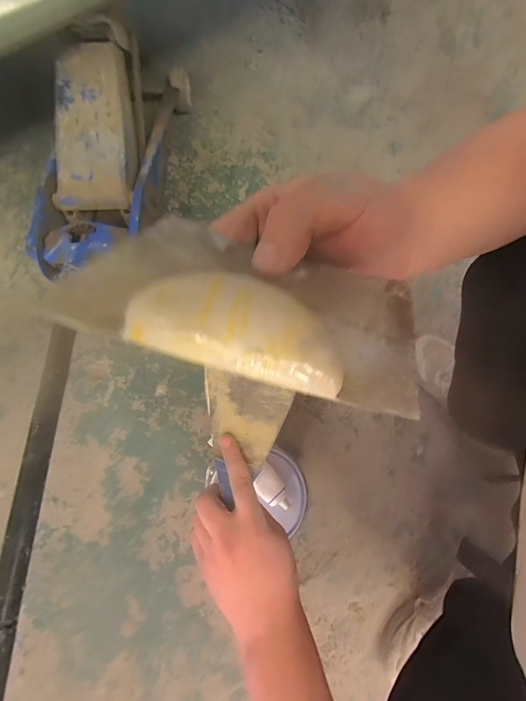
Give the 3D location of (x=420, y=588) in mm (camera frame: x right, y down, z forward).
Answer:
(309, 465, 619)

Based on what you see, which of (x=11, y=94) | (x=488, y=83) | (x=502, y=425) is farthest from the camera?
(x=488, y=83)

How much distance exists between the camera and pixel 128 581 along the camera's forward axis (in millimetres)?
591

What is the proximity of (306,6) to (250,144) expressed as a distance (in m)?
0.557

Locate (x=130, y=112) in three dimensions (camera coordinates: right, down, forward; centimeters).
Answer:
(-26.2, -47.1, 62.5)

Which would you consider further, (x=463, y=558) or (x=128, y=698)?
(x=128, y=698)

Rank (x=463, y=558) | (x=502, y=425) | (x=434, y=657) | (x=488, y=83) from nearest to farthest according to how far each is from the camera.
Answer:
(x=434, y=657), (x=463, y=558), (x=502, y=425), (x=488, y=83)

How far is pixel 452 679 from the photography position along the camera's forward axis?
0.343 metres

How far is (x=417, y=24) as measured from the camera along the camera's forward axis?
3.176 ft

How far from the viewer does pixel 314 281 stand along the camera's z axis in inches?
5.85

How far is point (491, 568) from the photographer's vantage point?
39.1 cm

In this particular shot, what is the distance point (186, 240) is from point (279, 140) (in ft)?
2.818

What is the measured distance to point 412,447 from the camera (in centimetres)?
67.7

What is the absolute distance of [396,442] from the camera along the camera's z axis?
0.682 meters

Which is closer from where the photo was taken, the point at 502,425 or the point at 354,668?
the point at 502,425

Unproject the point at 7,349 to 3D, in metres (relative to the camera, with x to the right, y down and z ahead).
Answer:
(-0.557, -0.003, 0.690)

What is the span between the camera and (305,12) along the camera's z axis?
962mm

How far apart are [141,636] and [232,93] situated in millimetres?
1275

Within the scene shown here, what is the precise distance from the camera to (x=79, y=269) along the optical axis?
51.7 cm

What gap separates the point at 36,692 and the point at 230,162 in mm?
1156

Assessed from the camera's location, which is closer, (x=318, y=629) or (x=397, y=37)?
(x=318, y=629)

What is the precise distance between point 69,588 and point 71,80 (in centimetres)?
94.9

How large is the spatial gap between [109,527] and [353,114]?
1.146 metres
